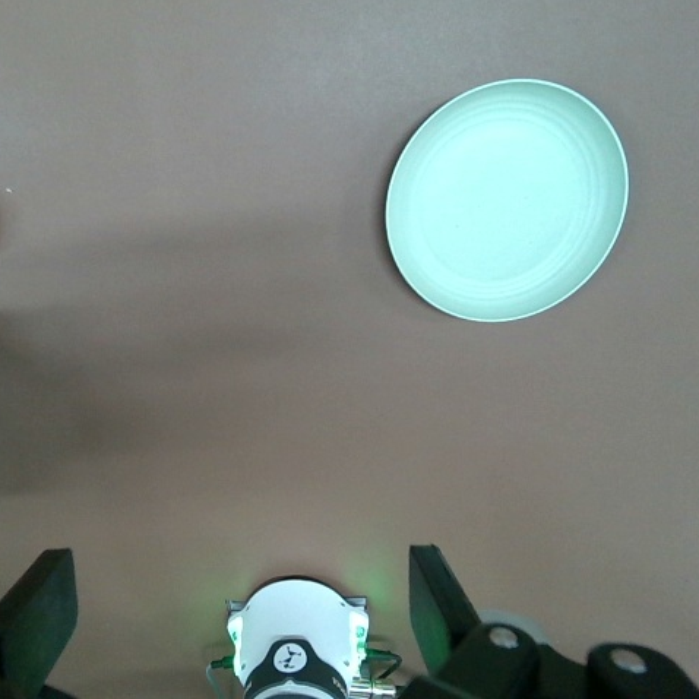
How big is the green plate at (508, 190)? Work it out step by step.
Real span ≈ 22.2 cm
Opposite edges: (427, 120), (586, 279)
Span in pixels = √((586 - 427)² + (279 - 120)²) = 225 px
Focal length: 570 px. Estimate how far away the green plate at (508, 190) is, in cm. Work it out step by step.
Depth = focal length × real span / span in pixels = 570 × 22.2 / 225 = 56.2 cm
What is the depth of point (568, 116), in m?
0.516
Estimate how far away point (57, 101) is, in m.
0.544
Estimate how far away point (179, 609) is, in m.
0.768
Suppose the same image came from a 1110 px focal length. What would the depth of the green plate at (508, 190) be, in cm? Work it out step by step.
Depth = focal length × real span / span in pixels = 1110 × 22.2 / 225 = 109.5 cm
